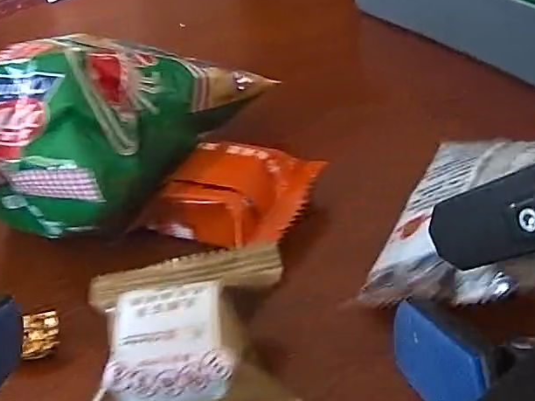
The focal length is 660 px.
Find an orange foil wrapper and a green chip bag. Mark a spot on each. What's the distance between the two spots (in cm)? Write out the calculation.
Orange foil wrapper: at (233, 193), depth: about 22.2 cm
Green chip bag: at (68, 130), depth: about 21.4 cm
Gap across the image: about 5.9 cm
Depth gap = 22.2 - 21.4 = 0.8 cm
Straight-line distance = sqrt(gap across the image^2 + depth gap^2) = sqrt(5.9^2 + 0.8^2) = 6.0 cm
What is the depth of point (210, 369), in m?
0.131
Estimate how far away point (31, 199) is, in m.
0.217
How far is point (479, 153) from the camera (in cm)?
20.8
